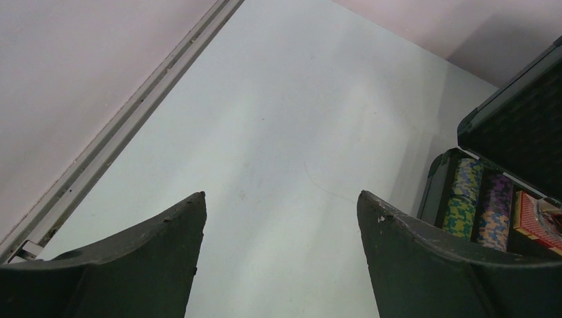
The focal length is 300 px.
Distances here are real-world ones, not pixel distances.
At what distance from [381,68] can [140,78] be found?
425mm

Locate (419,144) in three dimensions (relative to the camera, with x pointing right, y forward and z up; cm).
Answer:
(24.1, 51.1, 2.6)

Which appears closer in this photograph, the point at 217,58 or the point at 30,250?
the point at 30,250

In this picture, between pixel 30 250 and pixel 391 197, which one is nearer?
pixel 30 250

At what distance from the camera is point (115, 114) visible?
0.437 m

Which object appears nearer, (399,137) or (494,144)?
(494,144)

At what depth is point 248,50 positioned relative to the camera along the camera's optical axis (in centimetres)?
51.2

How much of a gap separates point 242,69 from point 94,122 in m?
0.234

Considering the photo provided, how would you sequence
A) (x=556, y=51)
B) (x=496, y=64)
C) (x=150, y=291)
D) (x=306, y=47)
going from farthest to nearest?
(x=496, y=64)
(x=306, y=47)
(x=556, y=51)
(x=150, y=291)

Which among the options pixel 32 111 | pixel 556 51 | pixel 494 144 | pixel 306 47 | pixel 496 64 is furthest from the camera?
pixel 496 64

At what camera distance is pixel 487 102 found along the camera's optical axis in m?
0.421

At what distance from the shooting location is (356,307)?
1.240 ft

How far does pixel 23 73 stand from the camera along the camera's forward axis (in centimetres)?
28.8

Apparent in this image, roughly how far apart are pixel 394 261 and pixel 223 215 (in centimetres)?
31.4

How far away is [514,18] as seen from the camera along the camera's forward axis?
527 millimetres

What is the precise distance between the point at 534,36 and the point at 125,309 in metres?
0.734

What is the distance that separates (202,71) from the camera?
18.65 inches

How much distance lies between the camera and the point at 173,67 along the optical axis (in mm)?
482

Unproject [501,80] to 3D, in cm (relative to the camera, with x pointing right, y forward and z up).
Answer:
(46.9, 62.0, 16.7)

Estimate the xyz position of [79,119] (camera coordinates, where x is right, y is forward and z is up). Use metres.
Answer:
(-0.259, 0.381, 0.051)

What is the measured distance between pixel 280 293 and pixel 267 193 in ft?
0.429

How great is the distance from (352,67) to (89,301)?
1.824 ft

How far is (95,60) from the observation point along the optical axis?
367mm
